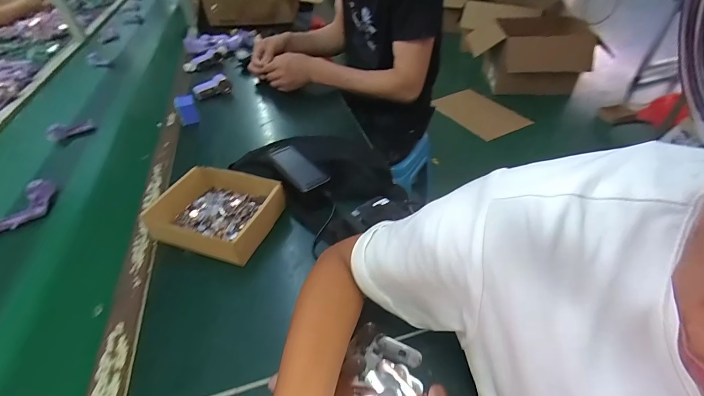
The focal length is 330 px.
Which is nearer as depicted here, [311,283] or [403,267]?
[403,267]

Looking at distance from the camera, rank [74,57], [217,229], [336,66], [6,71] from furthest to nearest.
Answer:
[74,57], [6,71], [336,66], [217,229]

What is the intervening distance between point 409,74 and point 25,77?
1.163m

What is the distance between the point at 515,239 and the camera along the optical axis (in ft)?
0.687

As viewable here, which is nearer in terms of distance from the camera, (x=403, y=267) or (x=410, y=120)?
(x=403, y=267)

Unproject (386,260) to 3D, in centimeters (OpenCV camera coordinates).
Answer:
(3.3, 6.0, 31.1)

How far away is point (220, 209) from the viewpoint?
53.5 centimetres

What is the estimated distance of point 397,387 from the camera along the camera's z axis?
1.085 ft

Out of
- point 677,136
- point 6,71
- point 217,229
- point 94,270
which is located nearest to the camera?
point 217,229

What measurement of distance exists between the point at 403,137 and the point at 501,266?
87.5 centimetres

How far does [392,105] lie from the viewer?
0.947 meters

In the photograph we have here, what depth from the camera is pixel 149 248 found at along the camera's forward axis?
0.496 metres

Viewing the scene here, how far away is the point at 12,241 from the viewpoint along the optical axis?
582 millimetres

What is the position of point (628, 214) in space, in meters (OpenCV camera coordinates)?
(0.150, 0.009, 0.178)

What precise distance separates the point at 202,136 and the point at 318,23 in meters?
1.804

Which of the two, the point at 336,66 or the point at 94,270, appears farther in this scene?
the point at 336,66

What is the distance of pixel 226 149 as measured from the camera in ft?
2.901

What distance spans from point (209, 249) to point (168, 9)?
1.860 meters

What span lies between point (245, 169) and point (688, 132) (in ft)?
6.986

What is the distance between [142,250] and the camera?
19.44 inches

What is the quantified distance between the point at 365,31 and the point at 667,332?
94.2cm

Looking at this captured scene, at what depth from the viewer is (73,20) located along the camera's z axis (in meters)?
1.250

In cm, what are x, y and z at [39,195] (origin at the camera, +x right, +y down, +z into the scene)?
(-57.6, -0.4, 60.4)
